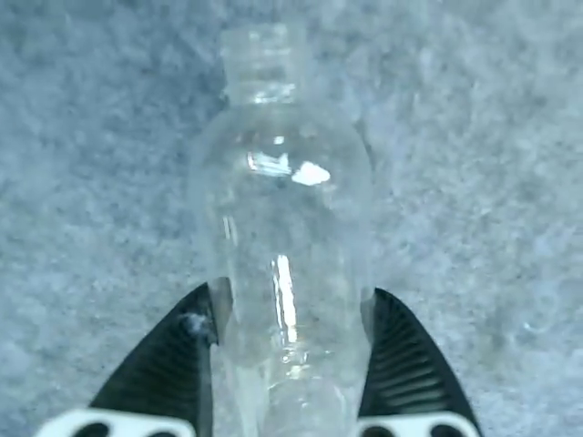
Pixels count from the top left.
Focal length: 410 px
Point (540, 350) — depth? ~13.6 cm.
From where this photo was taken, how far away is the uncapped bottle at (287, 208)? ~11.1 cm.
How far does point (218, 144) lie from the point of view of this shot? ~10.8 cm.
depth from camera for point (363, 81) ~10.4 cm.
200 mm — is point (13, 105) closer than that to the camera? Yes.
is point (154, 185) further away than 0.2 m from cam No.
